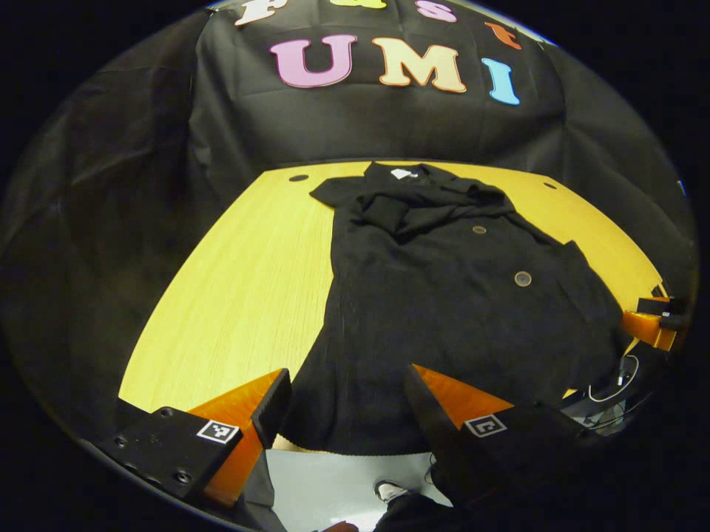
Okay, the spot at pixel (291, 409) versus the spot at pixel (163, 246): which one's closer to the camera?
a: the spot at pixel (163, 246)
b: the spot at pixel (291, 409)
b
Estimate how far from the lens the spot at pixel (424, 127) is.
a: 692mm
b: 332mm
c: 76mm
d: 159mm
a
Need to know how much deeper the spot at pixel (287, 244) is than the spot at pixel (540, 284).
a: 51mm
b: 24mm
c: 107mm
c
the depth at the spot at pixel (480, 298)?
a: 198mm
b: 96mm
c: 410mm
a
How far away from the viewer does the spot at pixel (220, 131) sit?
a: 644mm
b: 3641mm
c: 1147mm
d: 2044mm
a
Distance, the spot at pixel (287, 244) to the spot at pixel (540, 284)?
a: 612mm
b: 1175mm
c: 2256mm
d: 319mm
d
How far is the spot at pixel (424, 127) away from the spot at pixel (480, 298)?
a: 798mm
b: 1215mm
a
